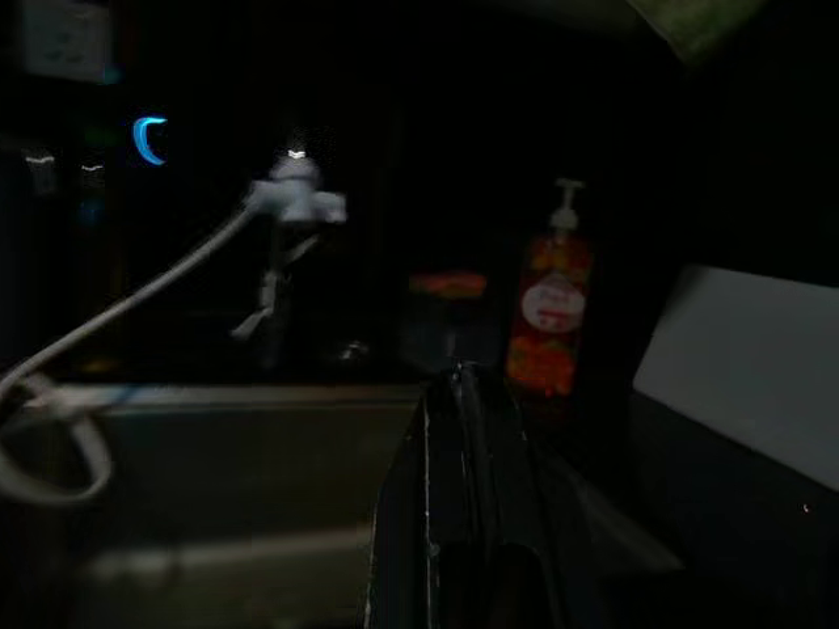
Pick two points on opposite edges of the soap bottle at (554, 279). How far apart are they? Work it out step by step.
Actual size ≈ 26.6 cm
Endpoints: (536, 392), (570, 180)
Apparent size = √((570 − 536)² + (392 − 180)²) = 215 px
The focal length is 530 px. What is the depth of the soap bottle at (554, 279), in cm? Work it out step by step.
Depth = focal length × actual size / apparent size = 530 × 26.6 / 215 = 65.6 cm
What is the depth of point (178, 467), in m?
0.584
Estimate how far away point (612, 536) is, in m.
0.430
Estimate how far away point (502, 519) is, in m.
0.068
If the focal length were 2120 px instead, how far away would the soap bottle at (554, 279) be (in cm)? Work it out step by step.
Depth = focal length × actual size / apparent size = 2120 × 26.6 / 215 = 262.3 cm
